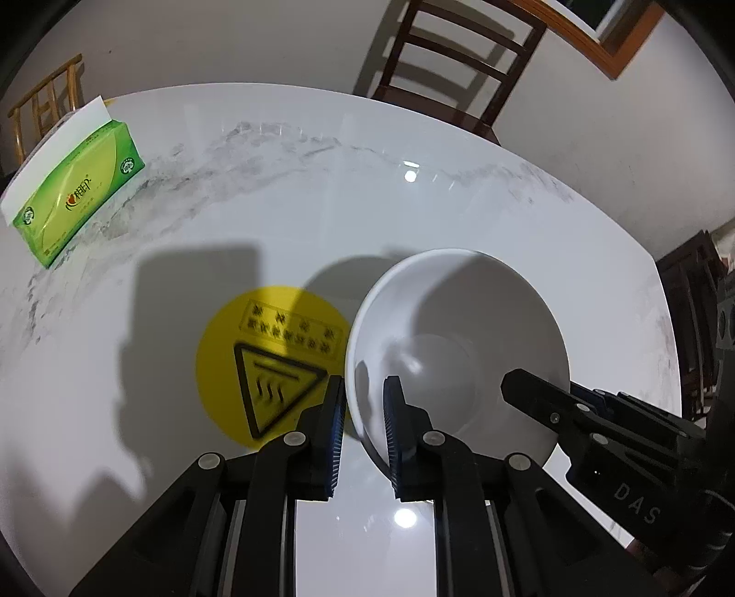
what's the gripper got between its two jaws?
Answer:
the rim of a white bowl is between the jaws.
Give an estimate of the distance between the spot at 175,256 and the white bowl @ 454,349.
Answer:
They're about 19.3 centimetres apart.
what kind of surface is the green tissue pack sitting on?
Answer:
it's on a glossy white table with grey marble-style veining.
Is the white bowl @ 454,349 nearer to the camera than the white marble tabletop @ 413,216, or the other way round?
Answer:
The white bowl sits closer.
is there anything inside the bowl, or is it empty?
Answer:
empty, apart from a gripper jaw
